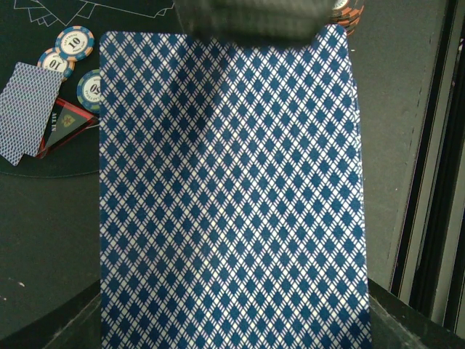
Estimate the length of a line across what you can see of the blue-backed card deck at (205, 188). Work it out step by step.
Actual size ≈ 6.5 cm
Endpoints: (100, 191), (362, 186)
Apparent size = √((362 − 100)² + (191 − 186)²) = 262 px
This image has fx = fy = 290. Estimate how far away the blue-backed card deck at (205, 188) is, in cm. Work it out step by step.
Depth = focal length × actual size ÷ apparent size = 290 × 6.5 ÷ 262 = 7.2 cm
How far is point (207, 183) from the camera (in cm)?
7.0
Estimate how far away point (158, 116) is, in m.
0.070
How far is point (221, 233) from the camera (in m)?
0.069
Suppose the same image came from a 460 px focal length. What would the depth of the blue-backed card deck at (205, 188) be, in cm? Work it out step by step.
Depth = focal length × actual size ÷ apparent size = 460 × 6.5 ÷ 262 = 11.4 cm
